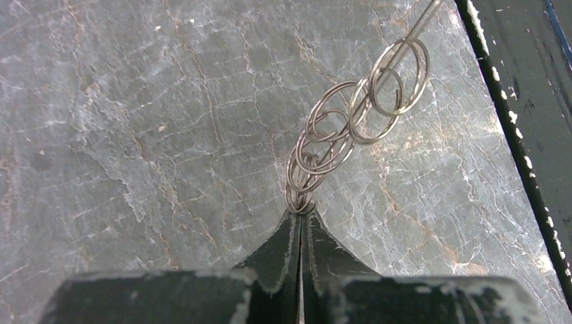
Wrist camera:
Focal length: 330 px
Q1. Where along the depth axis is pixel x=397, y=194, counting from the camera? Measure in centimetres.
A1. 20.9 centimetres

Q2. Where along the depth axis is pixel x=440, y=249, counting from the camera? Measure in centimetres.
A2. 20.1 centimetres

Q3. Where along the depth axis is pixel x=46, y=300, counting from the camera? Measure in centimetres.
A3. 19.5 centimetres

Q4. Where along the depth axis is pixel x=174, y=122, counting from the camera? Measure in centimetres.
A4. 21.9 centimetres

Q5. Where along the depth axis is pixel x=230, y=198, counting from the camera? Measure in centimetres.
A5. 20.8 centimetres

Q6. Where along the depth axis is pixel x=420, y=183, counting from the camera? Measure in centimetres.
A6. 21.0 centimetres

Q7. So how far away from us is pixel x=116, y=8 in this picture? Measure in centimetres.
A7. 23.9 centimetres

